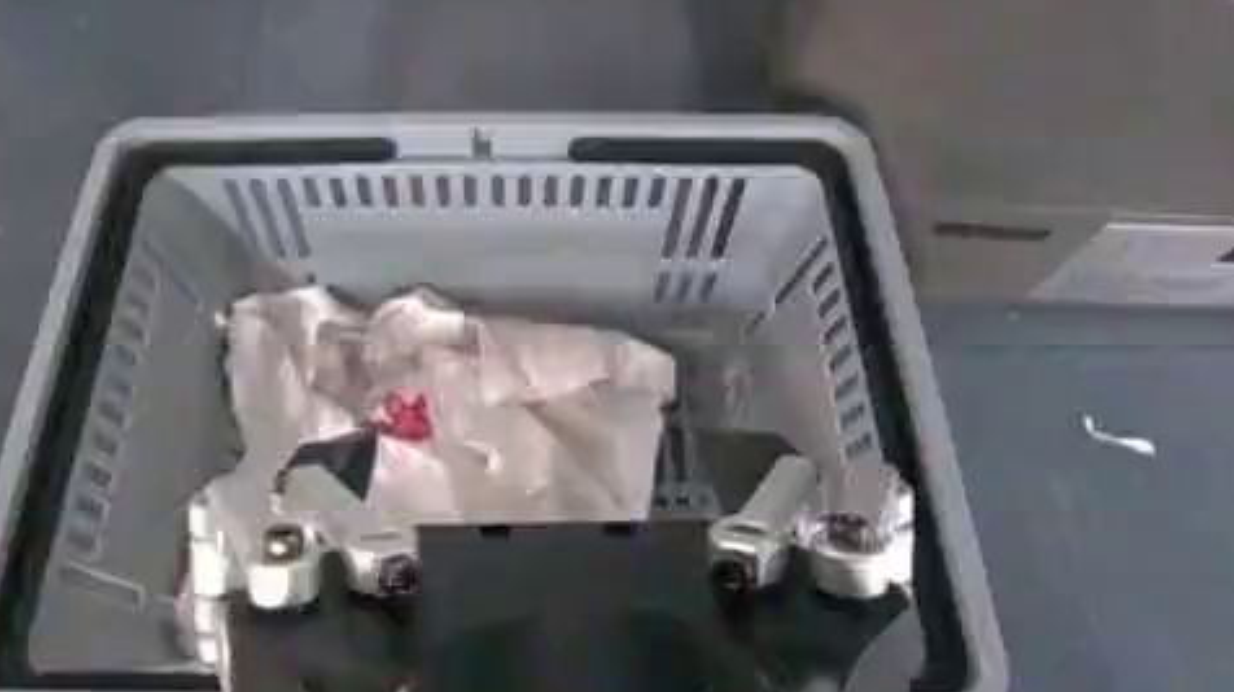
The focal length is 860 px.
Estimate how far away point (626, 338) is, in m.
0.57
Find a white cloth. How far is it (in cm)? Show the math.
Pixel: (509, 405)
Edges: (235, 402), (660, 412)
Size in pixels = √((660 - 235)² + (412 - 402)²) = 425 px
Real size ≈ 26.9 cm
Depth = focal length · real size / size in pixels = 860 · 26.9 / 425 = 54.4 cm
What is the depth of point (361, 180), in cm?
48.3
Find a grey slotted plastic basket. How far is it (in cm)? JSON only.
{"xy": [693, 231], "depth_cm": 52.1}
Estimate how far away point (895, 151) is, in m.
0.52
